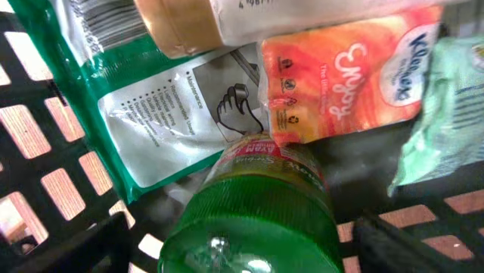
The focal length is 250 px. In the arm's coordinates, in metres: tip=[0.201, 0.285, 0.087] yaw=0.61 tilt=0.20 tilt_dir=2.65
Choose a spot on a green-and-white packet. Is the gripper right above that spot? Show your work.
Green-and-white packet: pixel (151, 130)
Spot straight below the gripper: (240, 224)
Error right in the image ≈ -0.058 m
Error up in the image ≈ 0.023 m
Image right, in the arm's axes = (cos(yaw), sin(yaw)) = (cos(0.61), sin(0.61)) = (0.820, 0.573)
Image up, in the arm's axes = (-sin(yaw), cos(yaw)) = (-0.573, 0.820)
Move = error right · image right + error up · image up = -0.058 · (0.820, 0.573) + 0.023 · (-0.573, 0.820) = (-0.061, -0.014) m
New position = tip + move = (0.201, 0.285) + (-0.061, -0.014) = (0.140, 0.271) m
Distance to move = √((-0.061)² + (-0.014)²) = 0.063 m
Lined up (within 0.02 m)? 0.063 ≥ 0.02, so no
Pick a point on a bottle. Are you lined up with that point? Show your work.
Bottle: pixel (250, 220)
Spot straight below the gripper: (240, 224)
Error right in the image ≈ 0.005 m
Error up in the image ≈ 0.016 m
Image right, in the arm's axes = (cos(yaw), sin(yaw)) = (cos(0.61), sin(0.61)) = (0.820, 0.573)
Image up, in the arm's axes = (-sin(yaw), cos(yaw)) = (-0.573, 0.820)
Move = error right · image right + error up · image up = 0.005 · (0.820, 0.573) + 0.016 · (-0.573, 0.820) = (-0.005, 0.016) m
New position = tip + move = (0.201, 0.285) + (-0.005, 0.016) = (0.196, 0.301) m
Distance to move = √((-0.005)² + 0.016²) = 0.017 m
Lined up (within 0.02 m)? 0.017 < 0.02, so yes
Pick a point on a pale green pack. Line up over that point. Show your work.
Pale green pack: pixel (446, 114)
Spot straight below the gripper: (240, 224)
Error right in the image ≈ 0.084 m
Error up in the image ≈ 0.041 m
Image right, in the arm's axes = (cos(yaw), sin(yaw)) = (cos(0.61), sin(0.61)) = (0.820, 0.573)
Image up, in the arm's axes = (-sin(yaw), cos(yaw)) = (-0.573, 0.820)
Move = error right · image right + error up · image up = 0.084 · (0.820, 0.573) + 0.041 · (-0.573, 0.820) = (0.045, 0.082) m
New position = tip + move = (0.201, 0.285) + (0.045, 0.082) = (0.246, 0.367) m
Distance to move = √(0.045² + 0.082²) = 0.094 m
Lined up before moving (within 0.02 m)? 0.094 ≥ 0.02, so no
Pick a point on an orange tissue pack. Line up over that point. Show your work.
Orange tissue pack: pixel (347, 76)
Spot straight below the gripper: (240, 224)
Error right in the image ≈ 0.042 m
Error up in the image ≈ 0.056 m
Image right, in the arm's axes = (cos(yaw), sin(yaw)) = (cos(0.61), sin(0.61)) = (0.820, 0.573)
Image up, in the arm's axes = (-sin(yaw), cos(yaw)) = (-0.573, 0.820)
Move = error right · image right + error up · image up = 0.042 · (0.820, 0.573) + 0.056 · (-0.573, 0.820) = (0.002, 0.070) m
New position = tip + move = (0.201, 0.285) + (0.002, 0.070) = (0.203, 0.355) m
Distance to move = √(0.002² + 0.070²) = 0.070 m
Lined up before moving (within 0.02 m)? 0.070 ≥ 0.02, so no
